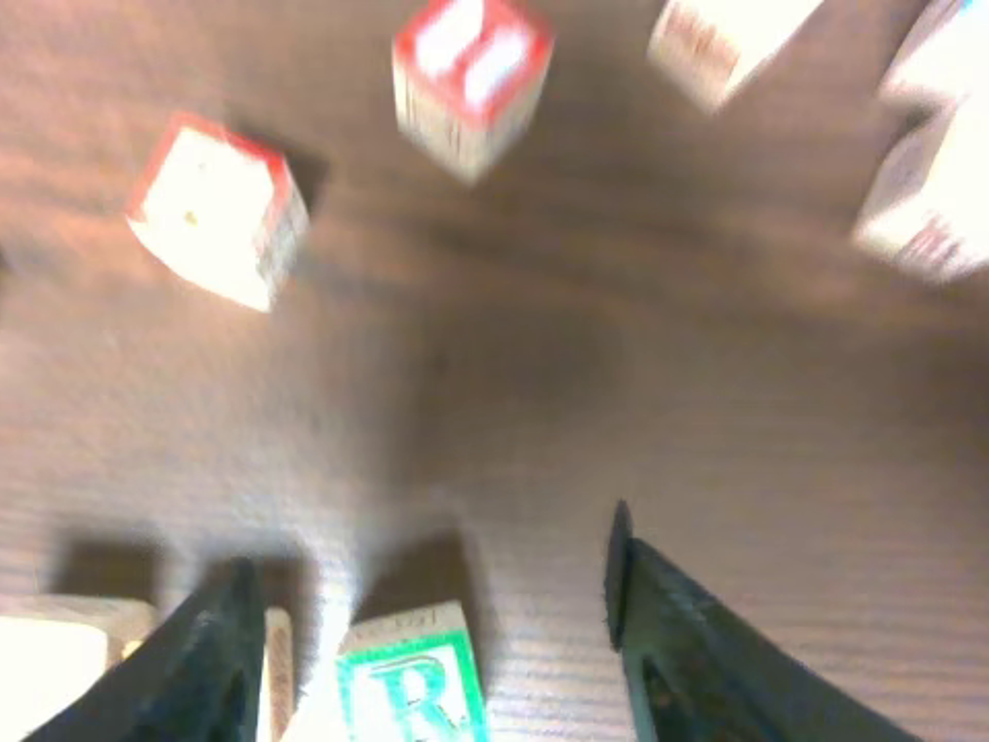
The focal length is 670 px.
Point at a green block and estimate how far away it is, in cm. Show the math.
Pixel: (408, 672)
Edge pixels: (343, 696), (476, 669)
Span in pixels = √((476 − 343)² + (696 − 669)²) = 136 px
Physical span ≈ 2.9 cm
Depth = focal length × physical span ÷ span in pixels = 670 × 2.9 ÷ 136 = 14.3 cm
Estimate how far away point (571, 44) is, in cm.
20.0
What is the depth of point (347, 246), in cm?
18.9
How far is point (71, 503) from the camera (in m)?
0.178
